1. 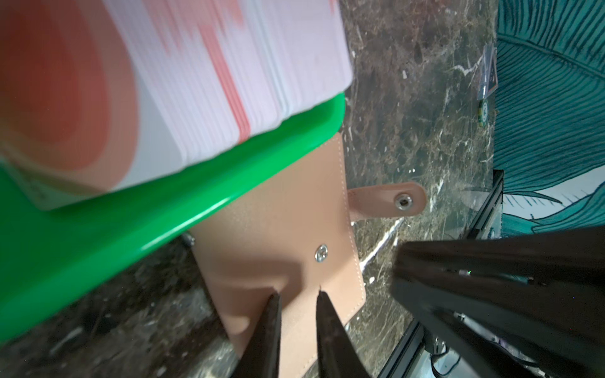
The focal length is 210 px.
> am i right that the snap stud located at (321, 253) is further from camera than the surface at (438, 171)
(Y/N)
N
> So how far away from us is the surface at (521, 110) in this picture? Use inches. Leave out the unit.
15.2
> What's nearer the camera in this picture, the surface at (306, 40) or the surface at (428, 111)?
surface at (306, 40)
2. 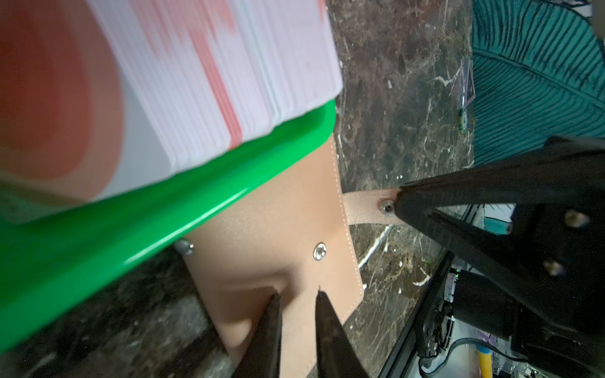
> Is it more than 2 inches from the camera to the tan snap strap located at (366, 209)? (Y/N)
Y
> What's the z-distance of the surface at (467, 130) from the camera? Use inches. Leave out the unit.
13.5
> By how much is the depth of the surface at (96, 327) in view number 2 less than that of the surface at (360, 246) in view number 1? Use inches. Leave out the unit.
3.4
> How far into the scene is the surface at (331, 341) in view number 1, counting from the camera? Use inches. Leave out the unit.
2.6
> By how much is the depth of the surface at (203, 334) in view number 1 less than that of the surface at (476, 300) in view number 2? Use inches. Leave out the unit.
6.4
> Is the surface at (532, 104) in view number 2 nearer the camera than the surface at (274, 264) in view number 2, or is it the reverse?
surface at (274, 264) in view number 2
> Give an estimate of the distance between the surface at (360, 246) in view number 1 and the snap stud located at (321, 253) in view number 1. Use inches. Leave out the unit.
2.3
